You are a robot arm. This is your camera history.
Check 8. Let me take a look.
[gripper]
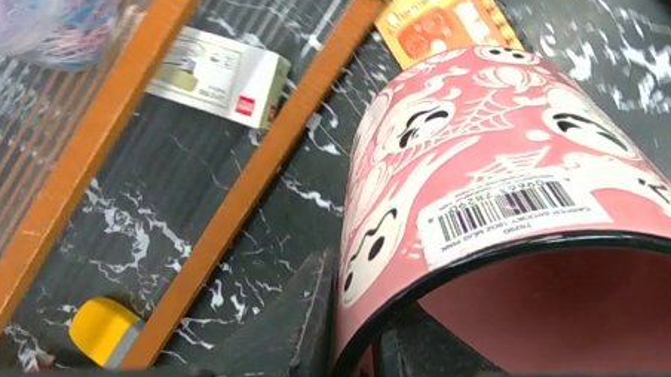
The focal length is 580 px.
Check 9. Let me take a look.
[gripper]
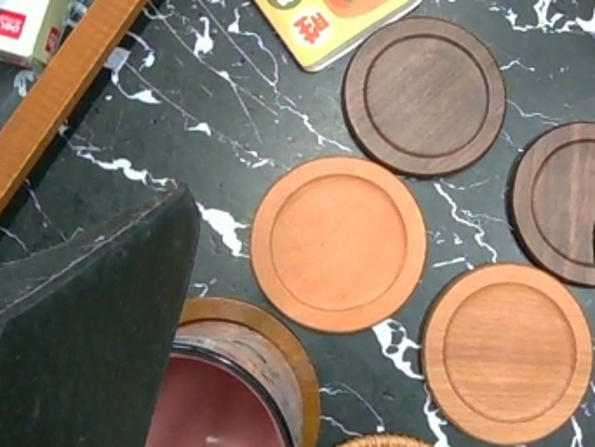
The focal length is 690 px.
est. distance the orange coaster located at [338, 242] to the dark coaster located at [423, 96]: 90 millimetres.
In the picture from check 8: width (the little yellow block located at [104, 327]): 52 millimetres.
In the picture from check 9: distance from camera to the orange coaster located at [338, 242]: 348 millimetres.
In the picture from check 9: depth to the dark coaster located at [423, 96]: 371 millimetres.
